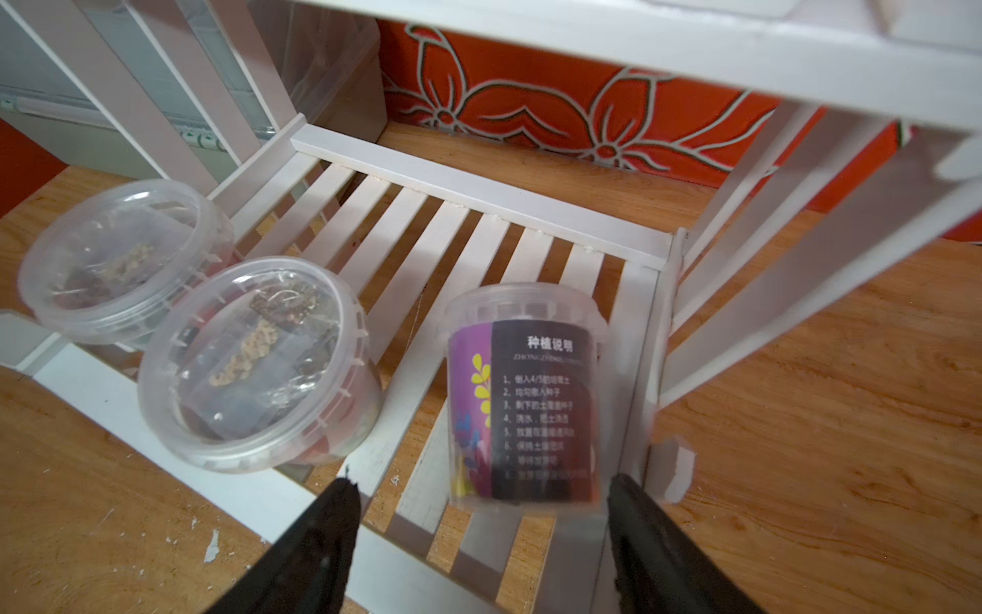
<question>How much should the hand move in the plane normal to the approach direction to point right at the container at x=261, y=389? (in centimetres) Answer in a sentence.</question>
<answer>To center the container at x=261, y=389 on the tool axis, the gripper moves 7.2 centimeters left and 1.4 centimeters up.</answer>
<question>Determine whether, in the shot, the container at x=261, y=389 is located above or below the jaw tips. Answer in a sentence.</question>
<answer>In the shot, the container at x=261, y=389 is above the jaw tips.</answer>
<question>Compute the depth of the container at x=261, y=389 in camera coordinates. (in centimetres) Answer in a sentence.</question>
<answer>The photo places the container at x=261, y=389 at a depth of 11.2 centimeters.</answer>
